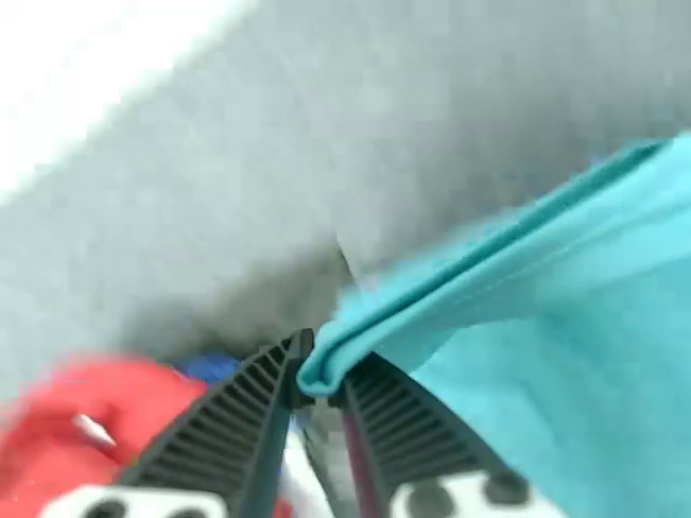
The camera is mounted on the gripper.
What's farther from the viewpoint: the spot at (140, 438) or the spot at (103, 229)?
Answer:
The spot at (103, 229).
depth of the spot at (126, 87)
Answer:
Approximately 41 cm.
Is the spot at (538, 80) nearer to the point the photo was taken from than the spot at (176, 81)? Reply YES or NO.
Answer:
YES.
